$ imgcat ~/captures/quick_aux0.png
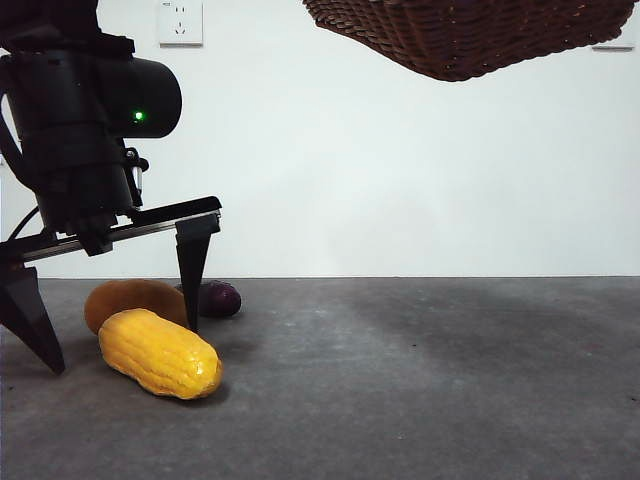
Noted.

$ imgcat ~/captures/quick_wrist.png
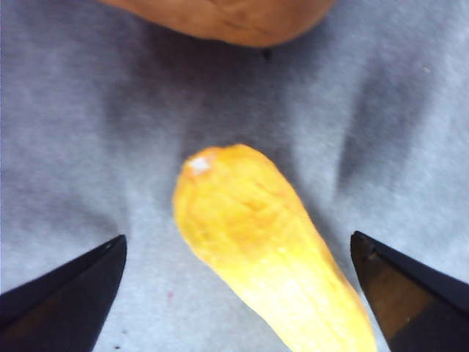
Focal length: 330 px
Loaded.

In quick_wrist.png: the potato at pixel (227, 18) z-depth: 0.083 meters.
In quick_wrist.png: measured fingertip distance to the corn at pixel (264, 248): 0.030 meters.
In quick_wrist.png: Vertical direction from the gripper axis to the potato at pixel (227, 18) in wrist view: Up.
